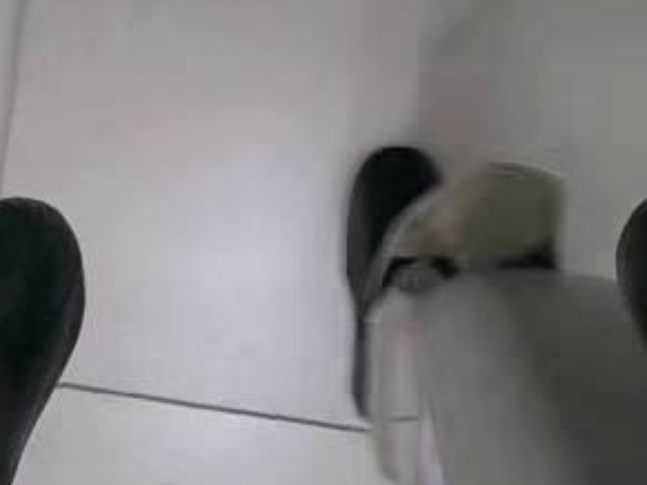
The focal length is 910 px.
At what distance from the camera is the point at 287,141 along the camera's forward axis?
61.4 cm

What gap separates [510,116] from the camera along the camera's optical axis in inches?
24.45

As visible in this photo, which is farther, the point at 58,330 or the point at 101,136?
the point at 101,136

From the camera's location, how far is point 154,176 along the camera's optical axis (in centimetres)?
61.1

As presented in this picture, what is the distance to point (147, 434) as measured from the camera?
654 mm

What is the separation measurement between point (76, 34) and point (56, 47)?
1.7cm

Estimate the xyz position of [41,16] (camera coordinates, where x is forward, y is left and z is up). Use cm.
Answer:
(60.3, 19.4, 15.6)

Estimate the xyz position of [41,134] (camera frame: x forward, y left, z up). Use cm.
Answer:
(60.9, 19.3, 7.5)

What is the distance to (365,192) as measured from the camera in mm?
618

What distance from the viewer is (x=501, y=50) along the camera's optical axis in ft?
2.024

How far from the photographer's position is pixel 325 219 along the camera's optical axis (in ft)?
2.035

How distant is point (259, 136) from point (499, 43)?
0.177m

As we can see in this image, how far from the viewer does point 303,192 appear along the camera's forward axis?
0.617 meters

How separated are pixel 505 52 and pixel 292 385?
0.271 metres

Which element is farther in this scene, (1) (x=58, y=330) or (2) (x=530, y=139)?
(2) (x=530, y=139)

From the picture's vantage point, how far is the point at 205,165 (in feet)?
2.006

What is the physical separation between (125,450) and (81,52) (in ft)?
0.931

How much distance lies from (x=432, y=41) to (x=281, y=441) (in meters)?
0.304

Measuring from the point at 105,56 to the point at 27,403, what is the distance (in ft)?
1.812

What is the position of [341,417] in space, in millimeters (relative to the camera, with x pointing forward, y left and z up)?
(646, -13, -122)
